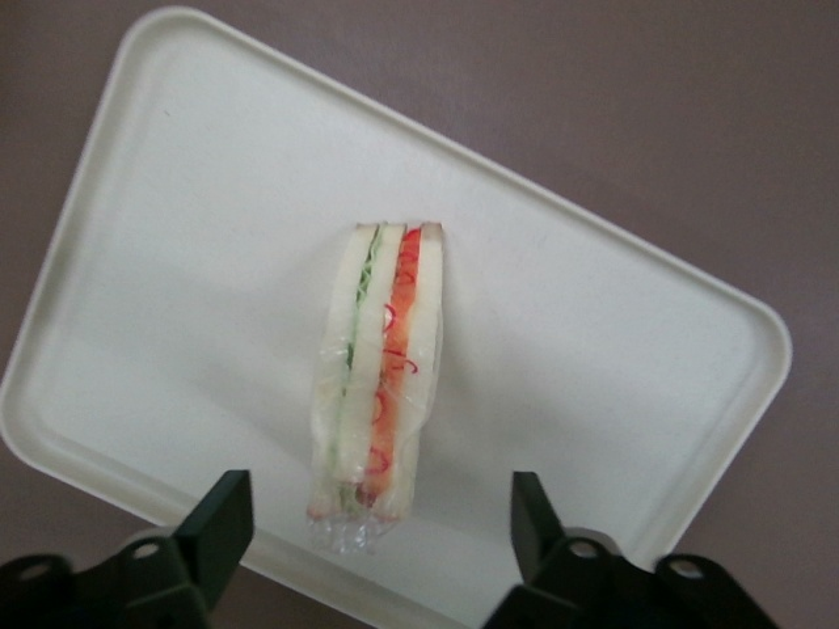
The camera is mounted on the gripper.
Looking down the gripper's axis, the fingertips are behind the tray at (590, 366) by 11.7 centimetres.
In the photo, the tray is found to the right of the gripper.
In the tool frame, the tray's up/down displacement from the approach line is 0.9 centimetres up.
